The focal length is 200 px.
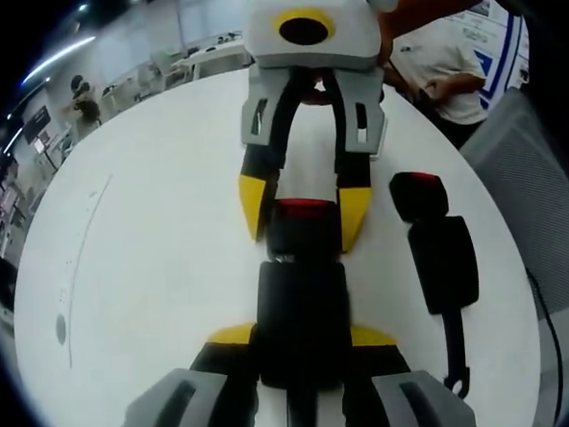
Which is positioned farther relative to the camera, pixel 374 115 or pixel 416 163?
pixel 416 163

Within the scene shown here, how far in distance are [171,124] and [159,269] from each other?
11.14 inches

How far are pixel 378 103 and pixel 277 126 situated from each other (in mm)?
72

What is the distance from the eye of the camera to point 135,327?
11.0 cm

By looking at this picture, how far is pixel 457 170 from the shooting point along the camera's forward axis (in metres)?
0.20

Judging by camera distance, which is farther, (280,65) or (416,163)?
(416,163)

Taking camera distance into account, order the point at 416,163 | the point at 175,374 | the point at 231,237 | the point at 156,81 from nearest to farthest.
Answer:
the point at 175,374
the point at 231,237
the point at 416,163
the point at 156,81

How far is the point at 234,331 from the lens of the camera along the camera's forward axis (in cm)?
8.9

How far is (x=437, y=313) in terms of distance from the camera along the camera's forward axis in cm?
10.2

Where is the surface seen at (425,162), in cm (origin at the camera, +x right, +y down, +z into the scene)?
(17.9, -7.0, 21.0)

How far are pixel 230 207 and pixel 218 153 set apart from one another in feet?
0.29

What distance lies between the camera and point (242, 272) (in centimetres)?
13.9

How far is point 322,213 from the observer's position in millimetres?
138

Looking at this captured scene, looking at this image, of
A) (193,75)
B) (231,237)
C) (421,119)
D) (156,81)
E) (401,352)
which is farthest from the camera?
(156,81)

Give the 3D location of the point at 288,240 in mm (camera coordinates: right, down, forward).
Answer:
(3, 18, 131)

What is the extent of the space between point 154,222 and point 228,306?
11.5 centimetres

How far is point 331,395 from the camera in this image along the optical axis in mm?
84

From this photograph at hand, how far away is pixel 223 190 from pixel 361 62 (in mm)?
159

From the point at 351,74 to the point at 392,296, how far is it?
157mm

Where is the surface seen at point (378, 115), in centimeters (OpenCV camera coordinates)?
(6.0, -6.6, 11.3)

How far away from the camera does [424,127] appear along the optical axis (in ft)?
0.88

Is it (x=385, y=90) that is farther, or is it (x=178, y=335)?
(x=385, y=90)

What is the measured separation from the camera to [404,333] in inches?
4.08
